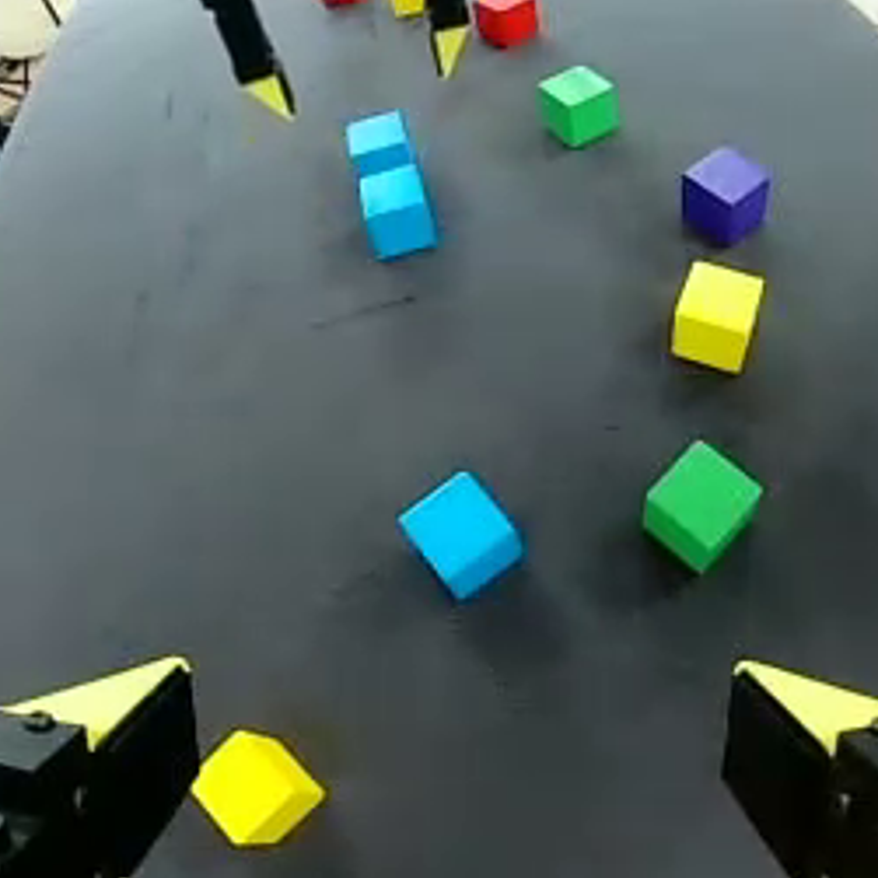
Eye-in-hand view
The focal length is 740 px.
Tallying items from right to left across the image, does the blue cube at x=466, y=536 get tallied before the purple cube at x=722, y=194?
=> no
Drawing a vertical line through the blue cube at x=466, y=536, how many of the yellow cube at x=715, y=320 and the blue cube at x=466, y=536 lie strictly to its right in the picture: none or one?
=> one
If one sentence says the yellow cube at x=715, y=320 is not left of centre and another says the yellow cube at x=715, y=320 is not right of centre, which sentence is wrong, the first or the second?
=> the second
